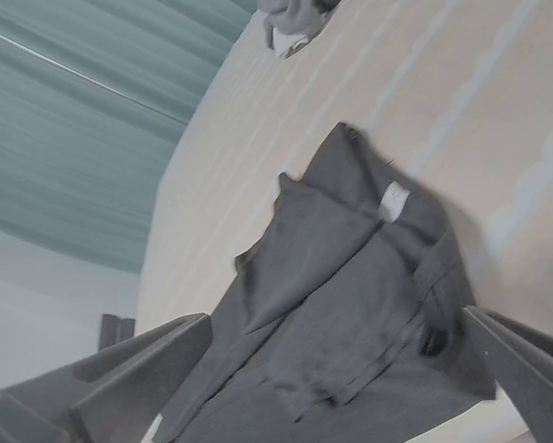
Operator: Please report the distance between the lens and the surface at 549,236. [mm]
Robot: 91
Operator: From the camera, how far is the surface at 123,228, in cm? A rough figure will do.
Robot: 225
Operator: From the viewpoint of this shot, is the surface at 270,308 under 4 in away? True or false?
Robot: false
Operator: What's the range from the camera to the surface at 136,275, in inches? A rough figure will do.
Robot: 103
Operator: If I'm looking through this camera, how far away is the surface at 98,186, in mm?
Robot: 1940
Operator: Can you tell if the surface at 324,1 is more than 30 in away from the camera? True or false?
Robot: false
